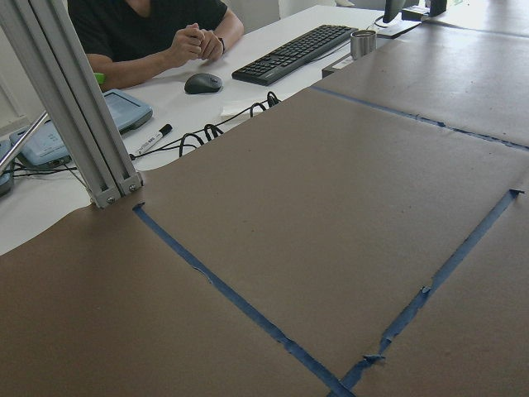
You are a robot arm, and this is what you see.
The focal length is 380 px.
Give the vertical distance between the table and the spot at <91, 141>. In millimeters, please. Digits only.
98
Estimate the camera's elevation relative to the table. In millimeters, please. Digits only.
301
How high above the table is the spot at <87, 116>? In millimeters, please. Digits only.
127
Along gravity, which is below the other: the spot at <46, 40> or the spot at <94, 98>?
spot at <94, 98>
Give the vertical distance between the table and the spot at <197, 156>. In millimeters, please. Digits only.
0
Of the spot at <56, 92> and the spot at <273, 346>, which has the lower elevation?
spot at <273, 346>
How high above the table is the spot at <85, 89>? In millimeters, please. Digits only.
157
